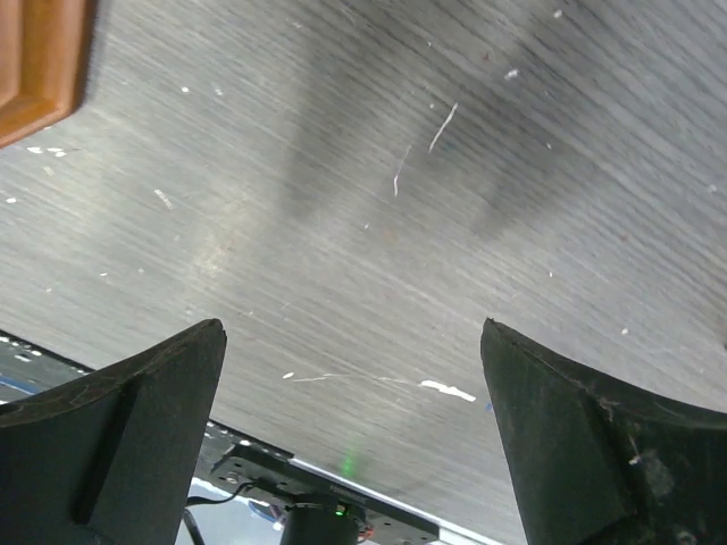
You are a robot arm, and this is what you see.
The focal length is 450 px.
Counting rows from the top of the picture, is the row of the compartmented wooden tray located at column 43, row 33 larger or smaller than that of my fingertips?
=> Smaller
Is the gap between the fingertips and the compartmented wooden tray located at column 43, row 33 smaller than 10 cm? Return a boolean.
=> False
